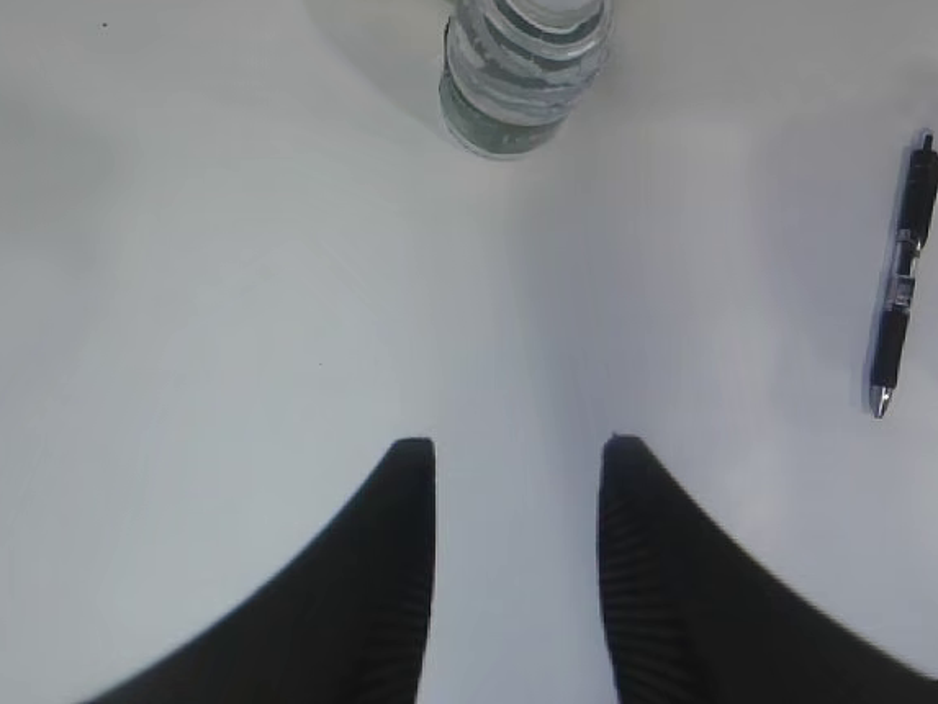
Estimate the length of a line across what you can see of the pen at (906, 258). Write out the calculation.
Actual span ~ 14.7 cm
Edge pixels: (874, 412), (932, 135)
Span in the image = sqrt((932 - 874)**2 + (412 - 135)**2) = 283 px
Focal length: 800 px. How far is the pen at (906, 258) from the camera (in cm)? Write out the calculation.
Depth = focal length * actual span / span in the image = 800 * 14.7 / 283 = 41.6 cm
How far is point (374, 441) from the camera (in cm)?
38.4
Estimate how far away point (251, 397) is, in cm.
37.8
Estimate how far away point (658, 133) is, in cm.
40.8
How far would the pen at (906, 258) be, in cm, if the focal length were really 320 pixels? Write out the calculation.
Depth = focal length * actual span / span in the image = 320 * 14.7 / 283 = 16.6 cm
